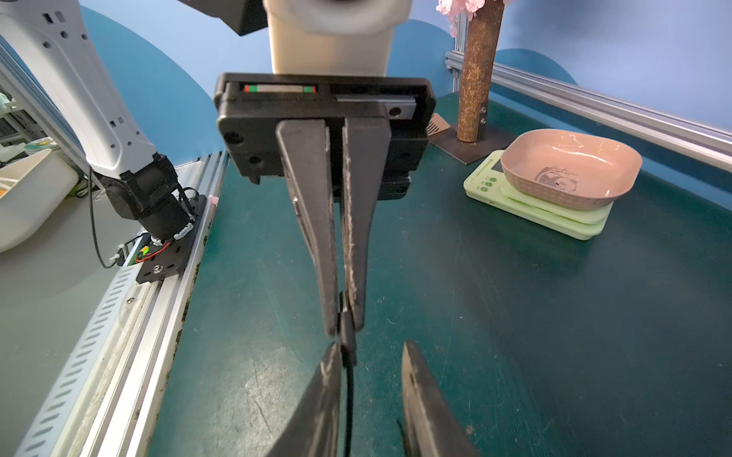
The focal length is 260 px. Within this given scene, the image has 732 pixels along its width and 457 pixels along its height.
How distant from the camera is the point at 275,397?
26.1 centimetres

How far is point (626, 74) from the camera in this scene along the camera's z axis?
1.362 feet

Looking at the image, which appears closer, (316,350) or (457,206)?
(316,350)

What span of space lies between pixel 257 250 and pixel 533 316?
39.3 centimetres

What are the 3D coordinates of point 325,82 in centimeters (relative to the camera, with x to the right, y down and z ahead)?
(-1.9, -5.6, 11.6)

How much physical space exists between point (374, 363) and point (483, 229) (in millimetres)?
236

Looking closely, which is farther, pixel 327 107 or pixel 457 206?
pixel 457 206

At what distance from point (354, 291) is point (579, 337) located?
284 mm

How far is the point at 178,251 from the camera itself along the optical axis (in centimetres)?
43.5

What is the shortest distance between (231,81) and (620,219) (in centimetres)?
48.4

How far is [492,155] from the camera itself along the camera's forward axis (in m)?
0.485

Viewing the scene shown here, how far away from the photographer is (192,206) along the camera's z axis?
0.509 meters

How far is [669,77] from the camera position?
369 millimetres

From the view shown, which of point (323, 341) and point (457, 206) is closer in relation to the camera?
point (323, 341)

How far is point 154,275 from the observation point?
1.325 feet

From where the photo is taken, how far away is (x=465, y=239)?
37.1 cm

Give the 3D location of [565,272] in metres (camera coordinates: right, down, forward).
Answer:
(0.242, 0.066, 0.312)

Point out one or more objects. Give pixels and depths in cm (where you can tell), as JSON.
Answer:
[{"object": "electronic scale", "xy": [533, 207], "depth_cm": 35.8}, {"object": "pink panda dish", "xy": [570, 166], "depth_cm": 38.7}, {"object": "black cable plug", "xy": [347, 336]}]
